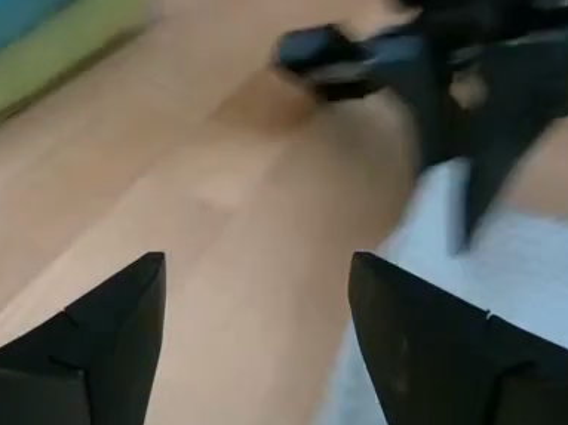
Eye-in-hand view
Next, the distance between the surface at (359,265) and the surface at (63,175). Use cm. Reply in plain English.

Measured in 3D, the distance from the surface at (359,265) to the surface at (63,175) is 16.0 cm.

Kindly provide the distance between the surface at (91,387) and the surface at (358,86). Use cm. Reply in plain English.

A straight line from the surface at (91,387) to the surface at (358,86) would be 23.1 cm long.

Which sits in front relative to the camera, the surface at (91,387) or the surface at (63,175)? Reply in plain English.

Comparing the surface at (91,387) and the surface at (63,175), the smaller distance from the camera belongs to the surface at (91,387).

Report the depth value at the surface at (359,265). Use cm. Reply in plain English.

The surface at (359,265) lies at roughly 10.3 cm from the camera.

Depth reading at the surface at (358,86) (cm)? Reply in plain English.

The surface at (358,86) appears at a camera distance of 26.2 cm.

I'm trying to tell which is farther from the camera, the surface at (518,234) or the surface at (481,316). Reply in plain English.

Depth comparison of the surface at (518,234) and the surface at (481,316): the farther is the surface at (518,234).

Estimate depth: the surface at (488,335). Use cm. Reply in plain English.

The surface at (488,335) sits 7.3 cm from the camera.

